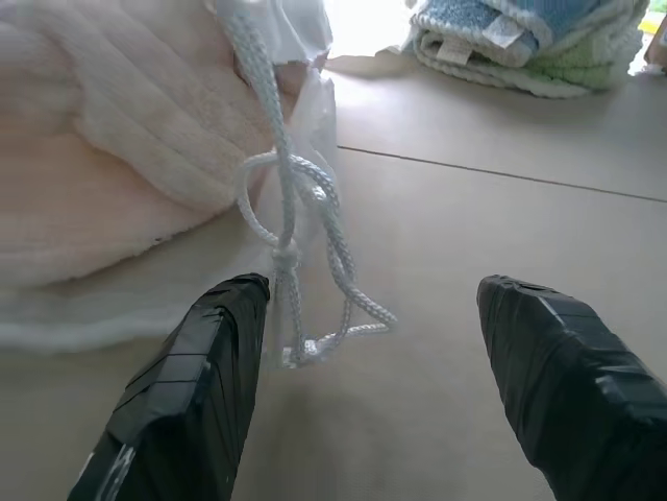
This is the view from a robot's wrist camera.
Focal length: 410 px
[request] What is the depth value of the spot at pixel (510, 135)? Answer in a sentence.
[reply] The depth of the spot at pixel (510, 135) is 23.0 cm.
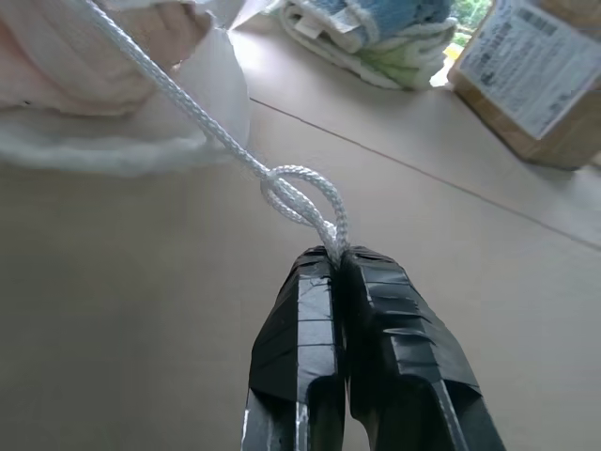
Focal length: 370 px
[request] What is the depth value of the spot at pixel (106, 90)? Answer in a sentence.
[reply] The depth of the spot at pixel (106, 90) is 13.0 cm.
